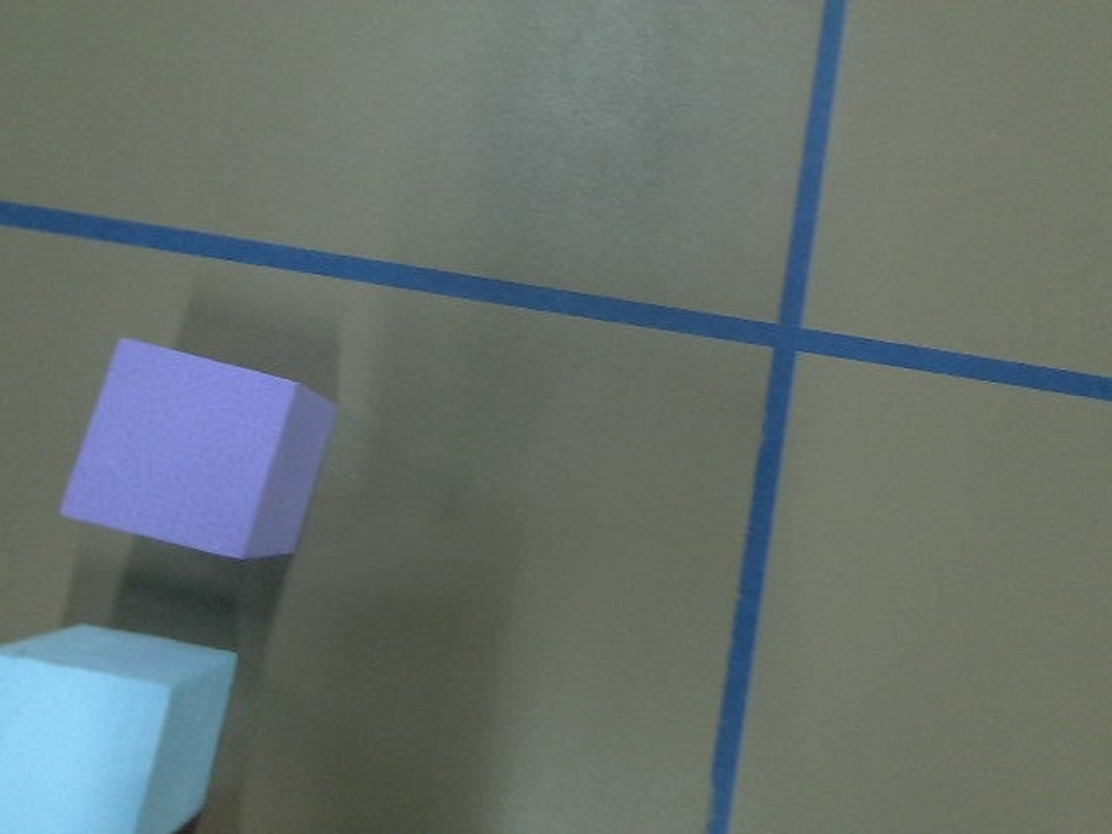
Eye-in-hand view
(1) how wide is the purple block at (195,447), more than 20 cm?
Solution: no
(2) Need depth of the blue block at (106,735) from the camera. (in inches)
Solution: 9.3 in
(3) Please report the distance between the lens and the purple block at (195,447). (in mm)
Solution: 260 mm
